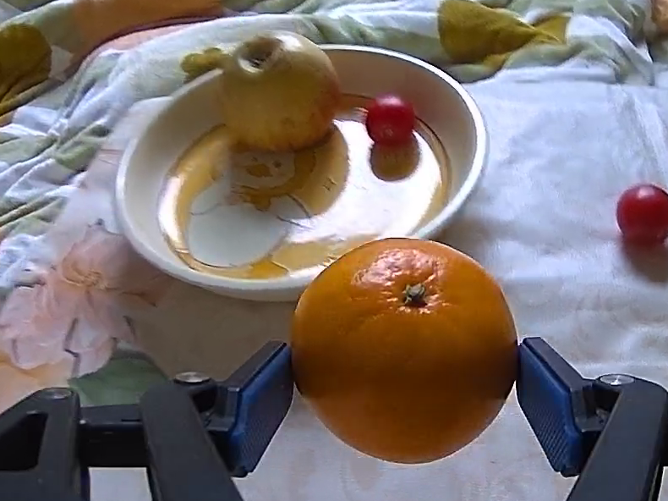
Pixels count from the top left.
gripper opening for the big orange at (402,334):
5 cm
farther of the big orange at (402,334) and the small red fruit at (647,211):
The small red fruit
